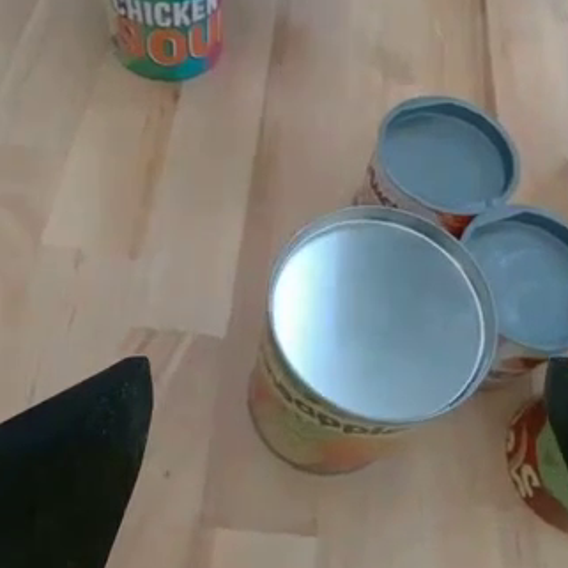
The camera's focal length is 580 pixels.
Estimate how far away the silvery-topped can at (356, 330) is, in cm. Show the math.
Physical size ≈ 6.4 cm
Opposite edges: (297, 236), (417, 426)
Size in pixels = √((417 − 297)² + (426 − 236)²) = 225 px
Depth = focal length × physical size / size in pixels = 580 × 6.4 / 225 = 16.5 cm
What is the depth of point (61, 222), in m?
0.272
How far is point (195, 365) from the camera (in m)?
0.250
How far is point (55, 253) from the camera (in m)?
0.264
